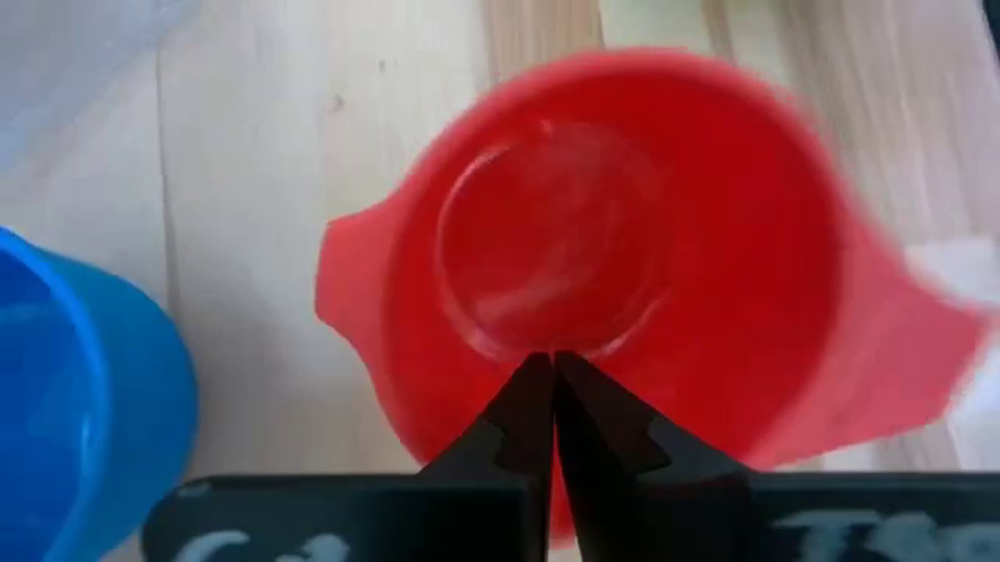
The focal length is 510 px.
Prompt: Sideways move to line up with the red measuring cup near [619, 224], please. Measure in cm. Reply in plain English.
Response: With respect to the gripper tips, the lateral displacement of the red measuring cup near [619, 224] is 2.1 cm to the right.

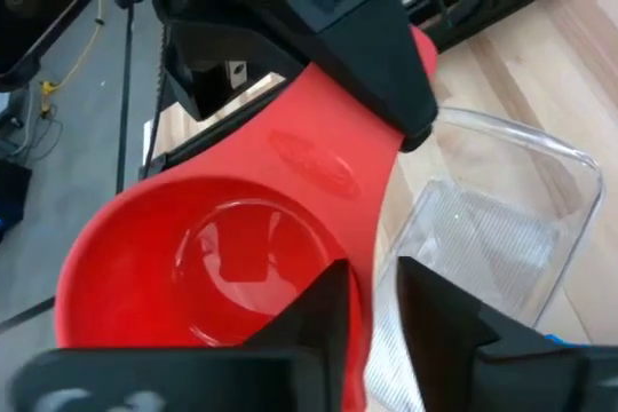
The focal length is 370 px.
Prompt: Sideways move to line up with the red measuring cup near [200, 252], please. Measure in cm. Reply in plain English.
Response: With respect to the gripper tips, the lateral displacement of the red measuring cup near [200, 252] is 6.1 cm to the left.

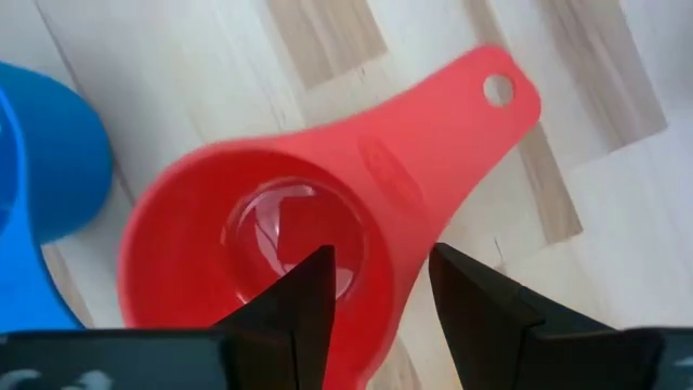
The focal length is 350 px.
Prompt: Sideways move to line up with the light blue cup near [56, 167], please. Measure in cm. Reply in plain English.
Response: With respect to the gripper tips, the lateral displacement of the light blue cup near [56, 167] is 11.3 cm to the left.

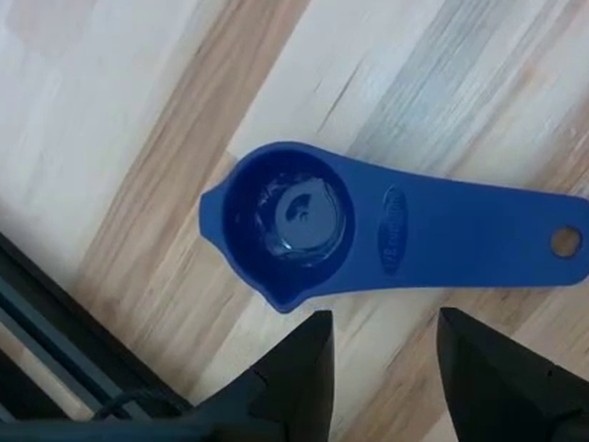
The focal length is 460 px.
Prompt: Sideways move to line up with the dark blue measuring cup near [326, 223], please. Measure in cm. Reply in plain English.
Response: With respect to the gripper tips, the lateral displacement of the dark blue measuring cup near [326, 223] is 1.6 cm to the left.

